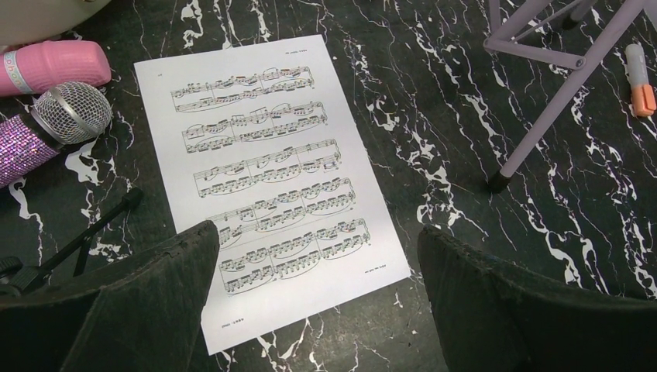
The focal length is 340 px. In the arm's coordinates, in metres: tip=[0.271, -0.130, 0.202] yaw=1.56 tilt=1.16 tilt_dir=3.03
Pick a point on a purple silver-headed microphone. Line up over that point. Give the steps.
Purple silver-headed microphone: pixel (69, 116)
Where the gripper would land: (275, 258)
Gap right in the picture ≈ -0.179 m
Gap up in the picture ≈ 0.108 m
Picture right, in the arm's axes = (cos(yaw), sin(yaw)) = (cos(1.56), sin(1.56)) = (0.011, 1.000)
Picture up, in the arm's axes = (-sin(yaw), cos(yaw)) = (-1.000, 0.011)
Move = gap right · picture right + gap up · picture up = -0.179 · (0.011, 1.000) + 0.108 · (-1.000, 0.011) = (-0.110, -0.178) m
Target = tip + move = (0.271, -0.130) + (-0.110, -0.178) = (0.161, -0.308) m
Length of the move = √((-0.110)² + (-0.178)²) = 0.209 m
Lined up to begin with (within 0.02 m)? 0.209 ≥ 0.02, so no
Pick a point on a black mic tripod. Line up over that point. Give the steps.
Black mic tripod: pixel (19, 286)
Where the gripper would land: (275, 258)
Gap right in the picture ≈ -0.195 m
Gap up in the picture ≈ -0.026 m
Picture right, in the arm's axes = (cos(yaw), sin(yaw)) = (cos(1.56), sin(1.56)) = (0.011, 1.000)
Picture up, in the arm's axes = (-sin(yaw), cos(yaw)) = (-1.000, 0.011)
Move = gap right · picture right + gap up · picture up = -0.195 · (0.011, 1.000) + (-0.026) · (-1.000, 0.011) = (0.024, -0.195) m
Target = tip + move = (0.271, -0.130) + (0.024, -0.195) = (0.295, -0.325) m
Length of the move = √(0.024² + (-0.195)²) = 0.196 m
Lined up to begin with (within 0.02 m)? 0.196 ≥ 0.02, so no
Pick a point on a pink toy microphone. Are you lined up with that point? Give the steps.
Pink toy microphone: pixel (46, 63)
Where the gripper would land: (275, 258)
Gap right in the picture ≈ -0.206 m
Gap up in the picture ≈ 0.157 m
Picture right, in the arm's axes = (cos(yaw), sin(yaw)) = (cos(1.56), sin(1.56)) = (0.011, 1.000)
Picture up, in the arm's axes = (-sin(yaw), cos(yaw)) = (-1.000, 0.011)
Move = gap right · picture right + gap up · picture up = -0.206 · (0.011, 1.000) + 0.157 · (-1.000, 0.011) = (-0.159, -0.204) m
Target = tip + move = (0.271, -0.130) + (-0.159, -0.204) = (0.112, -0.334) m
Length of the move = √((-0.159)² + (-0.204)²) = 0.259 m
Lined up (within 0.02 m)? 0.259 ≥ 0.02, so no
